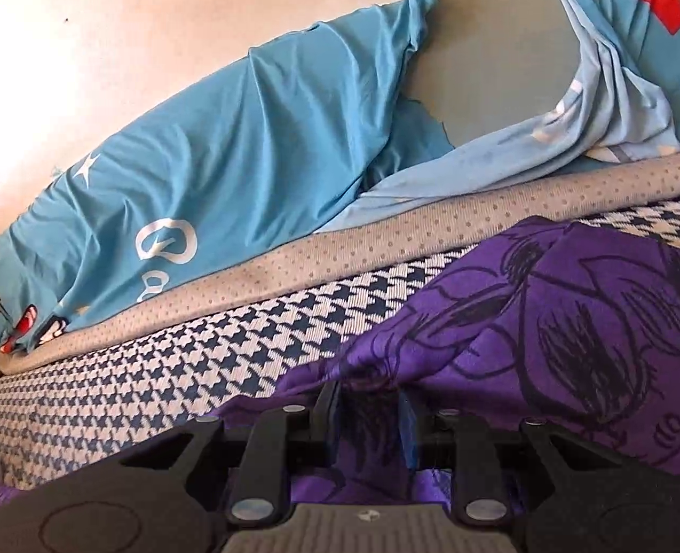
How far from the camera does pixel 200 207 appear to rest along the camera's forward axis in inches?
12.21

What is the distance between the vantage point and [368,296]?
242 millimetres

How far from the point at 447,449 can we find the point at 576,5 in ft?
0.96

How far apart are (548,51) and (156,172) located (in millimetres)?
322

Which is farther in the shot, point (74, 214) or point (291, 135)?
point (74, 214)

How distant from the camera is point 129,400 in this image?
0.856 ft

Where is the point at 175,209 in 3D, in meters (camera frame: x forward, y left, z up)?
(0.312, 0.139, 0.058)

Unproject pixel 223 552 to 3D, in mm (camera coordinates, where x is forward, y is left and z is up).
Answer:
(44, 17, -38)

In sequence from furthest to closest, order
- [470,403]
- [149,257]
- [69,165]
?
[69,165] → [149,257] → [470,403]

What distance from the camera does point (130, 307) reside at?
1.127 feet

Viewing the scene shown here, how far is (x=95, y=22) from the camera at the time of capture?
30.9 centimetres

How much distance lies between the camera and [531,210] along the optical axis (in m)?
0.23

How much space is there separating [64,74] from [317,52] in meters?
0.34

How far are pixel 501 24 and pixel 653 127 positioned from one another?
0.13 m

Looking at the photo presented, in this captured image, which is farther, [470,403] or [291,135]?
[291,135]

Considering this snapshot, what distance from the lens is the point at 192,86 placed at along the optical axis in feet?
0.98

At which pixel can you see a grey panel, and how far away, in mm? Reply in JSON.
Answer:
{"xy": [499, 61], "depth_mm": 227}

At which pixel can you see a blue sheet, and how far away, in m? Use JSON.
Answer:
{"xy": [259, 141], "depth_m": 0.282}

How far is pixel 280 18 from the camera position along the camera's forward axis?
307mm
